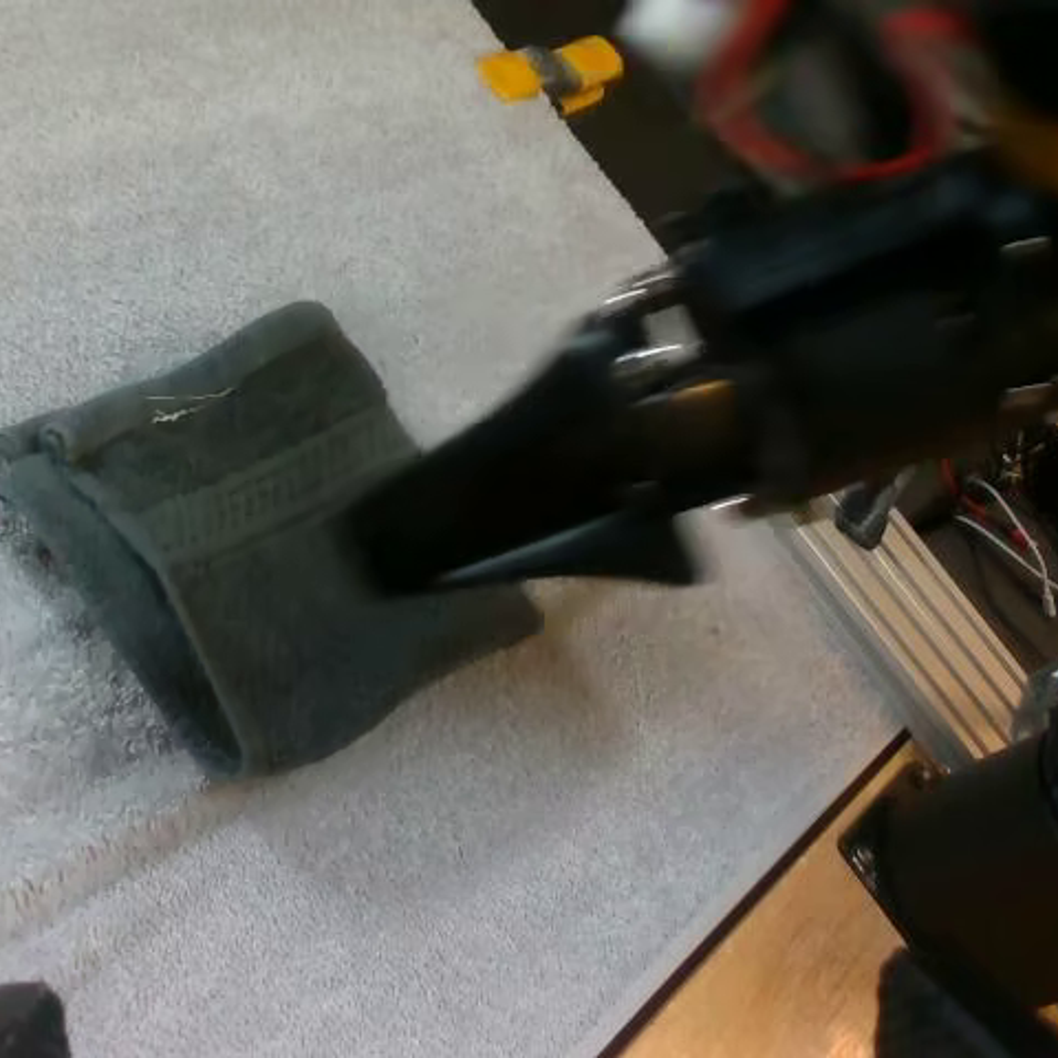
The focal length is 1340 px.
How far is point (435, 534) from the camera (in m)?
0.30
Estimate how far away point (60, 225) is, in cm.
44.0
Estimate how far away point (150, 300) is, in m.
0.45
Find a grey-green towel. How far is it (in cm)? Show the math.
Location: (223, 554)
Edge pixels: (150, 380), (382, 718)
Size in the image = √((382 - 150)² + (718 - 380)²) = 410 px
Physical size ≈ 12.9 cm
Depth = focal length · physical size / size in the image = 1340 · 12.9 / 410 = 42.2 cm
